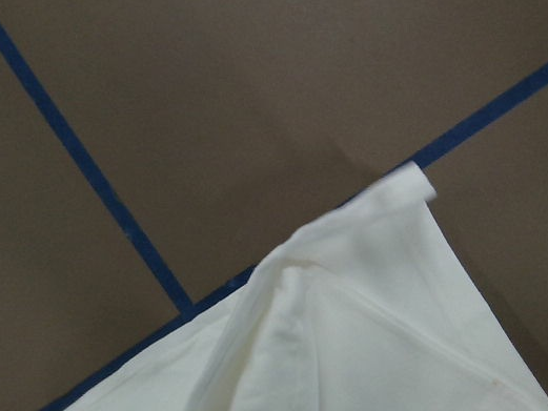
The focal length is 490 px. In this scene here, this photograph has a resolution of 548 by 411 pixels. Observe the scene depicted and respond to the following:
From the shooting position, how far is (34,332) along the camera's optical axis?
29.9cm

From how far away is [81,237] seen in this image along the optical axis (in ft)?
0.97

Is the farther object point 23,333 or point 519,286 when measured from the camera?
point 23,333

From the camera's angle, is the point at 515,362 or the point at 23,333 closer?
the point at 515,362

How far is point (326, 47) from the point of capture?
0.900 feet

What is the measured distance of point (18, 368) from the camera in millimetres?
301

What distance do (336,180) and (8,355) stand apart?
226 millimetres

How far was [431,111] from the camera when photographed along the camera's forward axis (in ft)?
0.88

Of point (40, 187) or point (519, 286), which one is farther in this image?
point (40, 187)

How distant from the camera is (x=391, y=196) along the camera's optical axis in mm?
264

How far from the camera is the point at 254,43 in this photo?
0.28 meters

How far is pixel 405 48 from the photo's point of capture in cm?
26.8

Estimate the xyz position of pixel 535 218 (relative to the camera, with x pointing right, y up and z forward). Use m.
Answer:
(0.142, -0.007, 0.260)

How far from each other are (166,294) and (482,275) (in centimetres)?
17.9

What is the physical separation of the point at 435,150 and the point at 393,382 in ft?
0.42

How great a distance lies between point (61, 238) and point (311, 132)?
16.2 centimetres

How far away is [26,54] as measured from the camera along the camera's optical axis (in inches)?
11.74

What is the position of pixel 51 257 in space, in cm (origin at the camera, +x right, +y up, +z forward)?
(-13.4, -3.1, 29.7)

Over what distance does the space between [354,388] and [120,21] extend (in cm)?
25.0

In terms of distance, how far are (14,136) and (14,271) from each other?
0.08m

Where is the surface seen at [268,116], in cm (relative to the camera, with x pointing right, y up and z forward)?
(-0.3, 5.1, 27.9)
